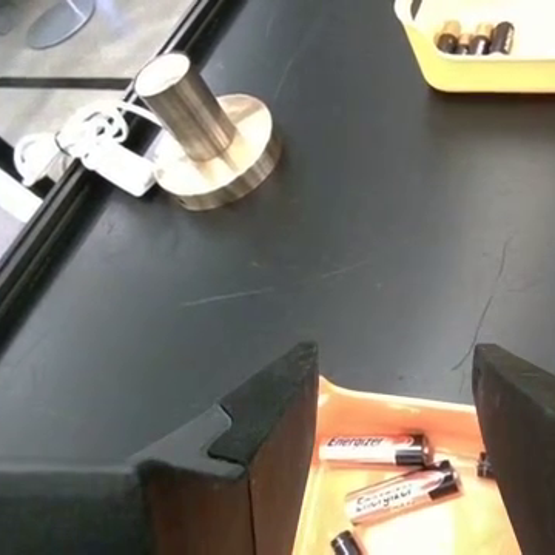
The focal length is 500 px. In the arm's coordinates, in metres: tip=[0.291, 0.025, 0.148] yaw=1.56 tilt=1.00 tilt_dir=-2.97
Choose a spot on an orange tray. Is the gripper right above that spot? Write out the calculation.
Orange tray: pixel (461, 524)
Where the gripper would land: (466, 512)
Gap right in the picture: about -0.003 m
Gap up in the picture: about -0.005 m
Picture right, in the arm's axes = (cos(yaw), sin(yaw)) = (cos(1.56), sin(1.56)) = (0.011, 1.000)
Picture up, in the arm's axes = (-sin(yaw), cos(yaw)) = (-1.000, 0.011)
Move = gap right * picture right + gap up * picture up = -0.003 * (0.011, 1.000) + (-0.005) * (-1.000, 0.011) = (0.005, -0.003) m
Goal = tip + move = (0.291, 0.025) + (0.005, -0.003) = (0.296, 0.022) m
Distance to move = sqrt(0.005^2 + (-0.003)^2) = 0.006 m
Lined up (within 0.02 m)? 0.006 < 0.02, so yes
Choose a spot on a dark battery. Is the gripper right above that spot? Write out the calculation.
Dark battery: pixel (503, 37)
Where the gripper would land: (466, 512)
Gap right in the picture: about 0.073 m
Gap up in the picture: about 0.327 m
Picture right, in the arm's axes = (cos(yaw), sin(yaw)) = (cos(1.56), sin(1.56)) = (0.011, 1.000)
Picture up, in the arm's axes = (-sin(yaw), cos(yaw)) = (-1.000, 0.011)
Move = gap right * picture right + gap up * picture up = 0.073 * (0.011, 1.000) + 0.327 * (-1.000, 0.011) = (-0.326, 0.077) m
Goal = tip + move = (0.291, 0.025) + (-0.326, 0.077) = (-0.035, 0.102) m
Distance to move = sqrt((-0.326)^2 + 0.077^2) = 0.335 m
Lined up (within 0.02 m)? 0.335 >= 0.02, so no
